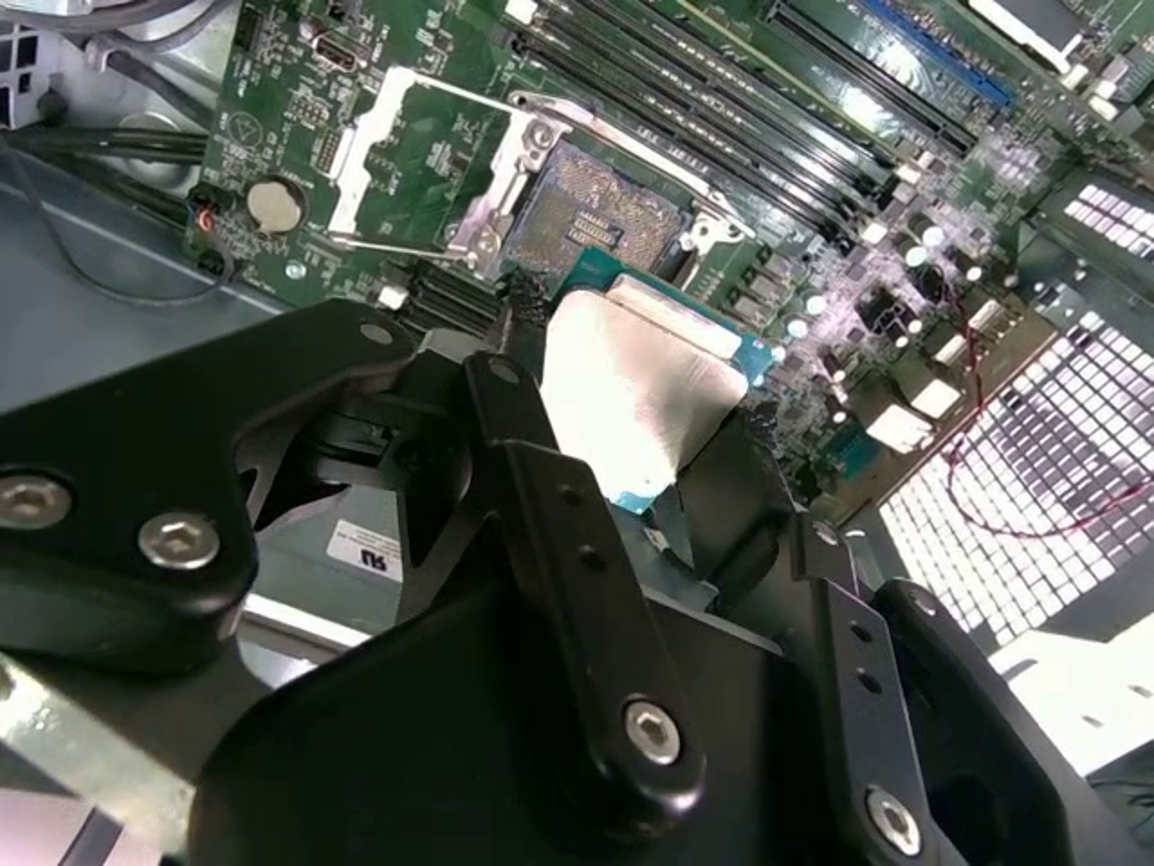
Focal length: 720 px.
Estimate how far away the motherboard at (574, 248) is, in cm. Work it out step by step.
True size ≈ 33.0 cm
Endpoints: (192, 248), (1016, 248)
Apparent size = 1016 − 192 = 824 px
Distance = focal length × true size / apparent size = 720 × 33.0 / 824 = 28.8 cm
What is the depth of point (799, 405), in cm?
32.6
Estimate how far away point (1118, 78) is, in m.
0.24
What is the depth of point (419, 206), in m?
0.28
